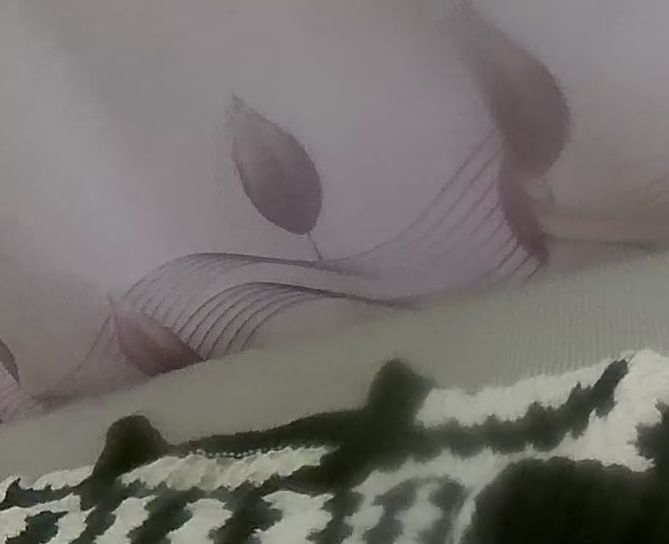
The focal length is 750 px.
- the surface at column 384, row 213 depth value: 0.430 metres
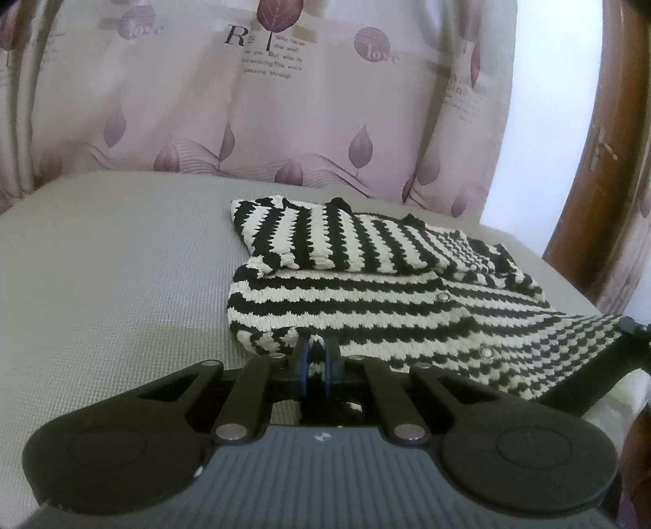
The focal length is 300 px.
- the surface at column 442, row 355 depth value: 0.243 metres
